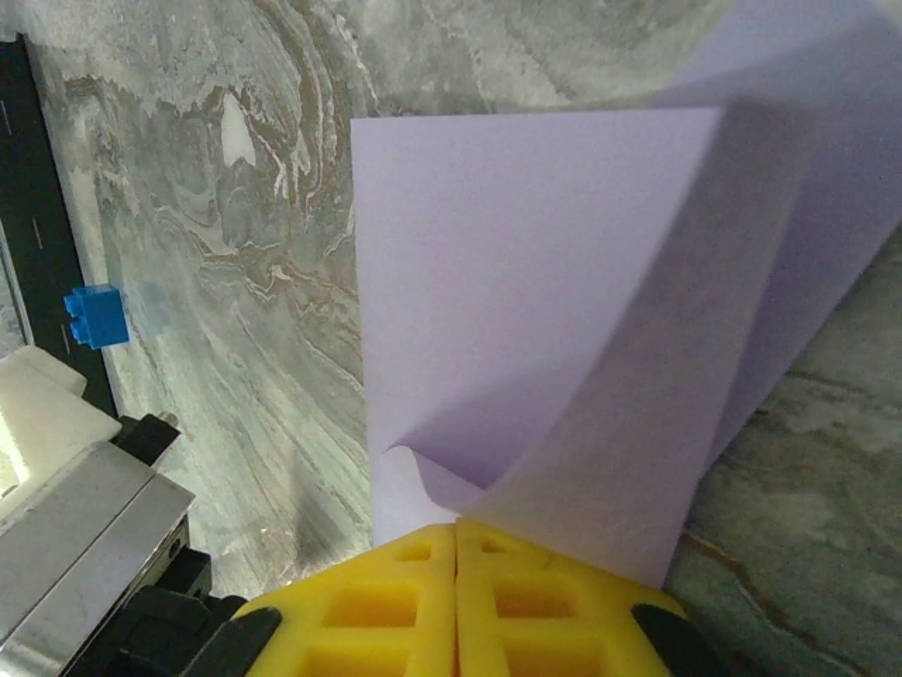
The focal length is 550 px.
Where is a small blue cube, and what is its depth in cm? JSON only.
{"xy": [95, 309], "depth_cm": 31.4}
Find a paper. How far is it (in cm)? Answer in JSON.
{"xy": [555, 395], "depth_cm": 7.2}
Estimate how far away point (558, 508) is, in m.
0.07
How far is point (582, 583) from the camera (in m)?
0.07
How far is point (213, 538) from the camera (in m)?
0.27
